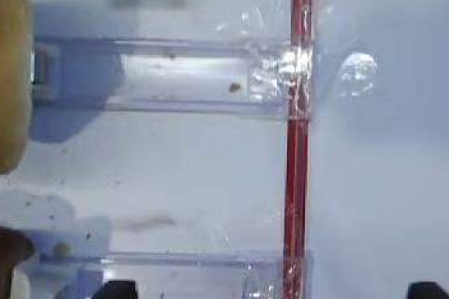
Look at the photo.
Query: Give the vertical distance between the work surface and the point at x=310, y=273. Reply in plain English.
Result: It's 0.000 meters up.
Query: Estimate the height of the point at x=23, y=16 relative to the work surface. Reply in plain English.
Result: It's 0.081 meters up.
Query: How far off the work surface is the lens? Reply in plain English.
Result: It's 0.310 meters up.
